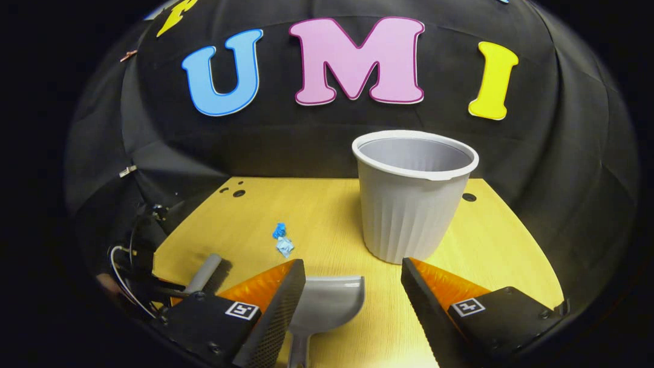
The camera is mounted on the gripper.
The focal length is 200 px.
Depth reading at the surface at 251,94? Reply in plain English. It's roughly 19.0 inches from the lens.
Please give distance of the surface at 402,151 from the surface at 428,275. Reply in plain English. I'd say 12.8 inches.
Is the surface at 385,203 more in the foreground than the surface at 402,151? yes
